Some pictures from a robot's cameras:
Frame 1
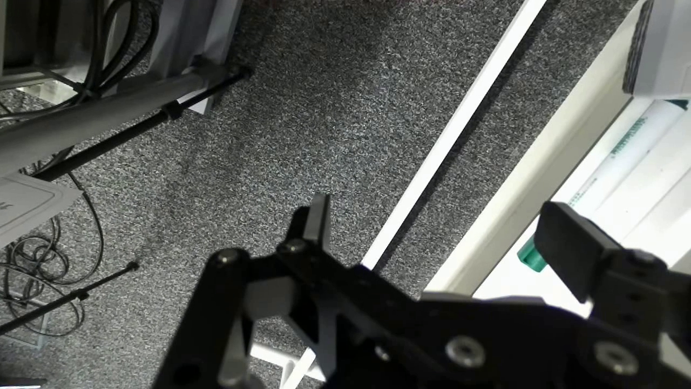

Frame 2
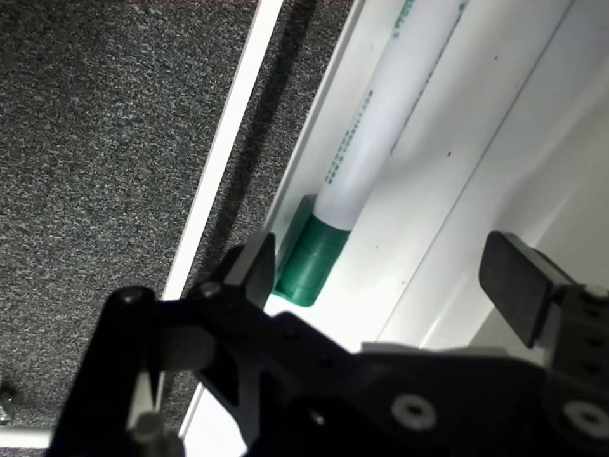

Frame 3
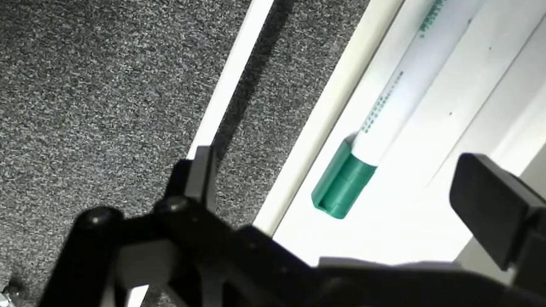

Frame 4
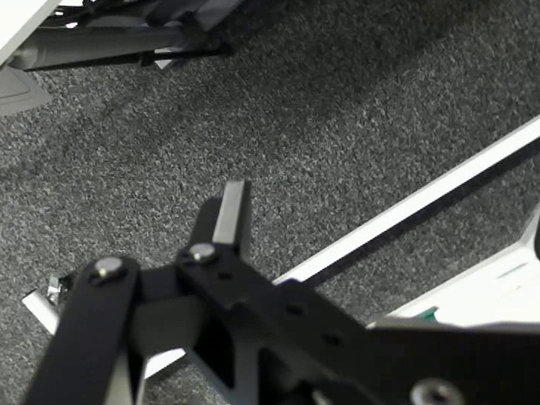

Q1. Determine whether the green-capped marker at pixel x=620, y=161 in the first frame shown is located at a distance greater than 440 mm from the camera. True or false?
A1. False

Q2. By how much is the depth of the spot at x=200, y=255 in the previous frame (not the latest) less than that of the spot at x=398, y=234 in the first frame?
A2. 944 mm

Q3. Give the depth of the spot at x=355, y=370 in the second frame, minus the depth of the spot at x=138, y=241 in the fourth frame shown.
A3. -1158 mm

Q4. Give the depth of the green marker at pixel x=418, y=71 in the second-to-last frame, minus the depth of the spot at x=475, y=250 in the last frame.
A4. -955 mm

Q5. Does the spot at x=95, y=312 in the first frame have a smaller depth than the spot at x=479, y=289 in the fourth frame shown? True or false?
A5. False

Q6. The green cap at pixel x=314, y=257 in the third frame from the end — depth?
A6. 157 mm

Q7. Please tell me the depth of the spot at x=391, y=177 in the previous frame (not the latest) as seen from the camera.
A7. 242 mm

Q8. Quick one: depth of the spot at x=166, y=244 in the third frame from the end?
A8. 870 mm

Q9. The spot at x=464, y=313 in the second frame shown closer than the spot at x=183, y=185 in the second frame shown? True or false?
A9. True

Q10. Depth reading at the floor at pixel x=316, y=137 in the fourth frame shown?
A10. 1113 mm

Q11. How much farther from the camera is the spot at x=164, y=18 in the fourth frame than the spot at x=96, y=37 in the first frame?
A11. 527 mm

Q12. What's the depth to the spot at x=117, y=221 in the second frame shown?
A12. 814 mm

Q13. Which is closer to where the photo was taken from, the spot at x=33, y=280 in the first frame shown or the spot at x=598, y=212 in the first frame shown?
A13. The spot at x=598, y=212 in the first frame shown

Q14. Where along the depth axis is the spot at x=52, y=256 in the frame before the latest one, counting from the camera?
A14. 970 mm

